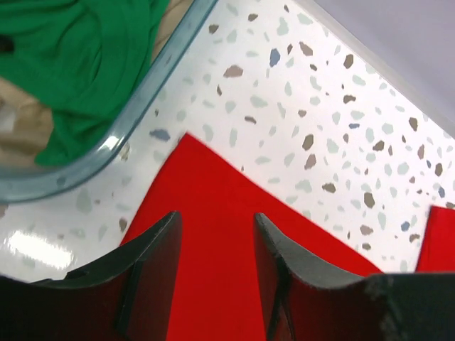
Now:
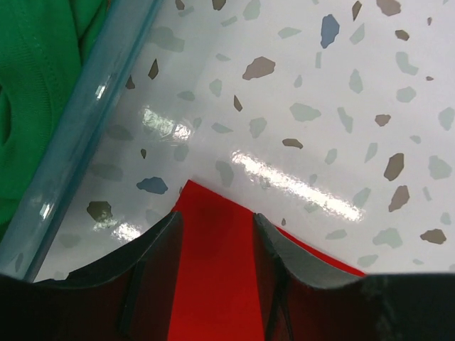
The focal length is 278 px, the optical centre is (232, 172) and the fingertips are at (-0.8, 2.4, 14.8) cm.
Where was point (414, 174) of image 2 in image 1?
[319, 148]
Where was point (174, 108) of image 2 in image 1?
[179, 87]
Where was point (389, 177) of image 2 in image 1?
[305, 148]
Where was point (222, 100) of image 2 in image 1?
[210, 87]
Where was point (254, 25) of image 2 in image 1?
[232, 46]
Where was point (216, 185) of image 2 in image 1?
[202, 139]
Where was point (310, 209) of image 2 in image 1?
[259, 162]
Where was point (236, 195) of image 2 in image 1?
[214, 147]
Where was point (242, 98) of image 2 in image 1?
[222, 87]
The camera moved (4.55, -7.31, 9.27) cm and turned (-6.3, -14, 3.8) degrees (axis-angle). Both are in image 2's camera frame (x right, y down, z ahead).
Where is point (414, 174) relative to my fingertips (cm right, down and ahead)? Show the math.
In image 1: (319, 148)
Lens distortion: small
With the camera's turn undone = (319, 148) rotated by (6.3, 14, -3.8) degrees = (401, 103)
Disparity in y = 103 − 174 = -71 px
Pixels from centre = 103 − 172 = -69 px
Depth = (focal length × move down − pixels from centre × move ahead) / disparity = (278 × (-7.31) − (-69) × 9.27) / (-71) = (-2032.18 − (-639.63)) / (-71) = -1392.55 / (-71) = 19.6 cm
Right of the camera ≈ 13.1 cm
Down from the camera ≈ 0.1 cm
From the fingertips = (right, down, depth) − fingertips = (13.1, 0.1, 19.6) − (-0.8, 2.4, 14.8) = (13.9, -2.3, 4.8) cm
Between the fingers? no
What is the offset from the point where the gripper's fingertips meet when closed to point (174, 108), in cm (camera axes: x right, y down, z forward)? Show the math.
In image 1: (179, 87)
Lens distortion: small
With the camera's turn undone = (179, 87) rotated by (6.3, 14, -3.8) degrees = (240, 56)
Disparity in x = 240 − 174 = 66 px
Pixels from centre = 240 − 232 = 8 px
Depth = (focal length × move right − pixels from centre × move ahead) / disparity = (278 × 4.55 − 8 × 9.27) / 66 = (1264.9 − 74.16) / 66 = 1190.74 / 66 = 18.0 cm
Right of the camera = (x − centre x) × depth / focal length = (174 − 232) × 18.0 / 278 = -3.8 cm
Down from the camera = (y − centre y) × depth / focal length = (108 − 172) × 18.0 / 278 = -4.1 cm
From the fingertips = (right, down, depth) − fingertips = (-3.8, -4.1, 18.0) − (-0.8, 2.4, 14.8) = (-3.0, -6.5, 3.2) cm
Between the fingers? no
